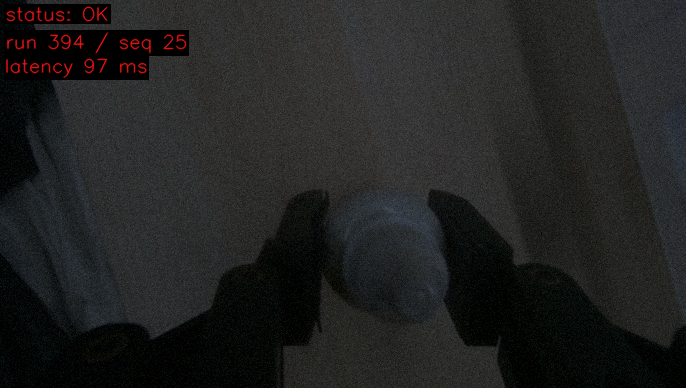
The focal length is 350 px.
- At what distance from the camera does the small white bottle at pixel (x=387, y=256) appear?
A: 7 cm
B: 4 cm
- A
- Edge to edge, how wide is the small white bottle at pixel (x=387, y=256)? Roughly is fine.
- 3 cm.
